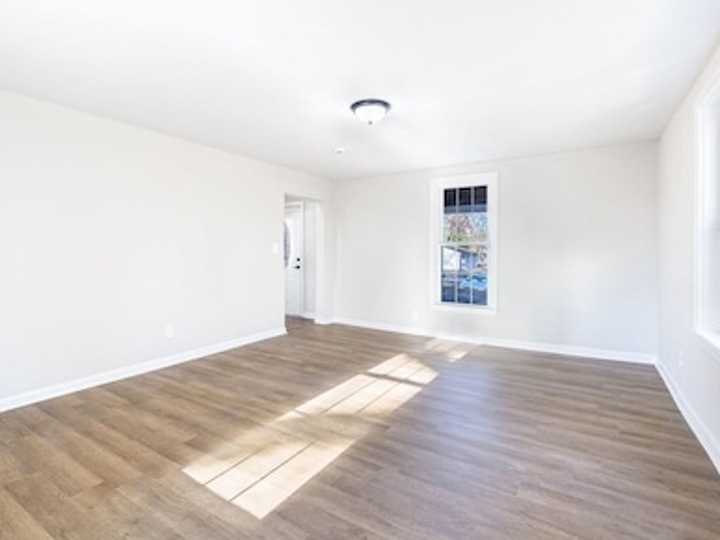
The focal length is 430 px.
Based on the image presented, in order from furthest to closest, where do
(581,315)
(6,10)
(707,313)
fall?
(581,315), (707,313), (6,10)

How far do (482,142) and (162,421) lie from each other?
3.81 meters

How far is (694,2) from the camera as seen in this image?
6.69 feet

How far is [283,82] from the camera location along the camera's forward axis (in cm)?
285

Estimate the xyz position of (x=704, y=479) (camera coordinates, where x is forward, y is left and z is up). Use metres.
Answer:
(2.33, -1.77, -1.07)

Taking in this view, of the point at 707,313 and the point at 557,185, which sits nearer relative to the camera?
the point at 707,313

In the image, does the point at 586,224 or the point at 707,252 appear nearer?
the point at 707,252

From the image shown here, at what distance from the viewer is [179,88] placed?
2.93 m

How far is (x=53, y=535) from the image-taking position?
1.79 m

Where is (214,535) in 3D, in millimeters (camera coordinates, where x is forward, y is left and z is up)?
(1829, 627, -1123)

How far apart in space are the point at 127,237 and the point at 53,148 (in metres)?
0.91

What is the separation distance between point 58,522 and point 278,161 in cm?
419

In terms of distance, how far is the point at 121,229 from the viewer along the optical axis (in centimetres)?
370

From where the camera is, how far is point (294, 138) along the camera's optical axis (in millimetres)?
4205

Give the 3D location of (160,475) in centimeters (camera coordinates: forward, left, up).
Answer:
(226, 107, -109)

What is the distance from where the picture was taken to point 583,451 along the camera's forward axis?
2.62 metres

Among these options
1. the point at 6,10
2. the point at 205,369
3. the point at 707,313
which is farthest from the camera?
the point at 205,369

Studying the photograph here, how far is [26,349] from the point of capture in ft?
10.3

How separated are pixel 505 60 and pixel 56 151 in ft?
11.0

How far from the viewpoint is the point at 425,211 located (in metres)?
5.81

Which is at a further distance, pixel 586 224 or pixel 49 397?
pixel 586 224

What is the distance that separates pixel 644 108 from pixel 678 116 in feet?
0.83

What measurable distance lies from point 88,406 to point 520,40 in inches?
148
